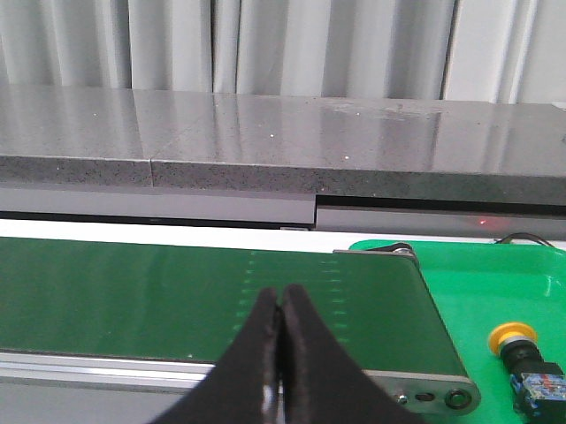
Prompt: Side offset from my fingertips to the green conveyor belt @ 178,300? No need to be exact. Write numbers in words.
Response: Three inches to the left.

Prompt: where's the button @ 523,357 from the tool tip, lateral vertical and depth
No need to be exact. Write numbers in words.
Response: Seven inches to the right, then seven inches down, then seven inches forward.

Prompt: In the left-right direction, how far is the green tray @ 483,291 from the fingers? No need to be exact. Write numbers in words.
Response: Nine inches to the right.

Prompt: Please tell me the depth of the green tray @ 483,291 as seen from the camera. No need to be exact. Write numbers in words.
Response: Nineteen inches.

